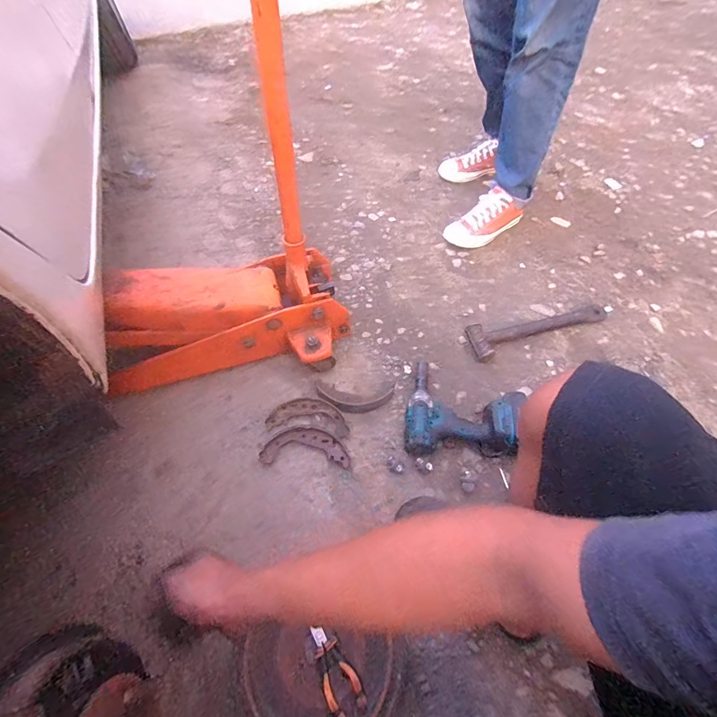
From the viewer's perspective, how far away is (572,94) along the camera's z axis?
1.412 m

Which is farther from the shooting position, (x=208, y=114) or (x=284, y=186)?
(x=208, y=114)

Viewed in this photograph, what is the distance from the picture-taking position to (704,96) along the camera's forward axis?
4.418ft

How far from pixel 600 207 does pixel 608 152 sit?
0.298 meters

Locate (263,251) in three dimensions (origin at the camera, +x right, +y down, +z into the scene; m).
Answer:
(-0.273, -0.309, 1.086)

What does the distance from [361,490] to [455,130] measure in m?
1.303

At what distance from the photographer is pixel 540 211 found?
45.07 inches

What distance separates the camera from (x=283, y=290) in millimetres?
868

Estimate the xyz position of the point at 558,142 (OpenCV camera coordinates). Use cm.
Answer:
(69.1, -74.8, 130.1)

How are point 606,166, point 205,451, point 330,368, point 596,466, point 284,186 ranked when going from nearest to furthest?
1. point 596,466
2. point 284,186
3. point 205,451
4. point 330,368
5. point 606,166

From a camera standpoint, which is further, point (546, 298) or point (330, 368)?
point (546, 298)

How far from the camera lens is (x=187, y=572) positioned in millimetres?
343

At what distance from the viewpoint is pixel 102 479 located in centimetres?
68.8

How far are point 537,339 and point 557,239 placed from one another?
1.253 feet

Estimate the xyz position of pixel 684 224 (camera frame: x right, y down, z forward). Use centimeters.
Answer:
(94.3, -38.9, 108.8)

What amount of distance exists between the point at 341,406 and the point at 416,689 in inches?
18.66

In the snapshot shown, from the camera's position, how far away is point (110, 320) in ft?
2.254

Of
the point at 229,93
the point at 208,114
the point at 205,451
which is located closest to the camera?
the point at 205,451

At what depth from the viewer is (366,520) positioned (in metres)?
0.699

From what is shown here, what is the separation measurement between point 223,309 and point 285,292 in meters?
0.175

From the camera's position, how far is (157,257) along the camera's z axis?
1.052 m

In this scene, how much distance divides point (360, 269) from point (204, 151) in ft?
2.565

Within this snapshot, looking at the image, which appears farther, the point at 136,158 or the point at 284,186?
the point at 136,158
